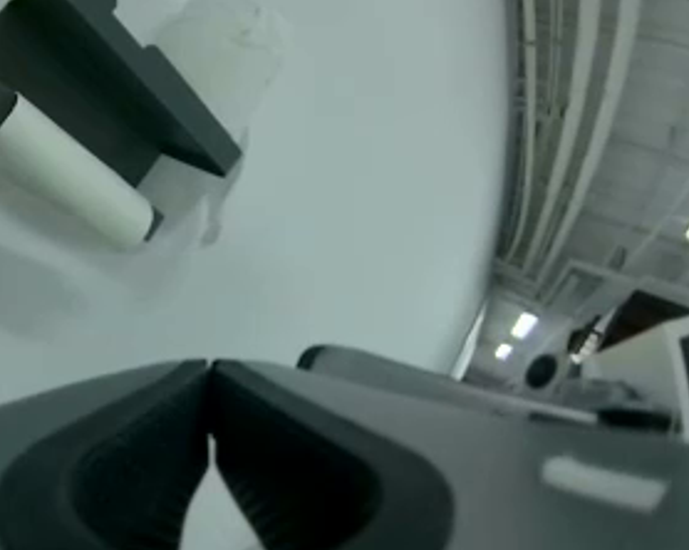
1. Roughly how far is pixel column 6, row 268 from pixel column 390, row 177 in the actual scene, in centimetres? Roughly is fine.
approximately 61 cm
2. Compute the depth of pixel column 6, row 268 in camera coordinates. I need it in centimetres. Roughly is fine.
approximately 20 cm
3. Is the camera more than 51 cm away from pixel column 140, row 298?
no
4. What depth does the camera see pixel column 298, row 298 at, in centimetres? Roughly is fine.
approximately 57 cm
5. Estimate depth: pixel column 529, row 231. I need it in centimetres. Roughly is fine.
approximately 308 cm
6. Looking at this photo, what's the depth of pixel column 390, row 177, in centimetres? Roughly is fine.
approximately 68 cm
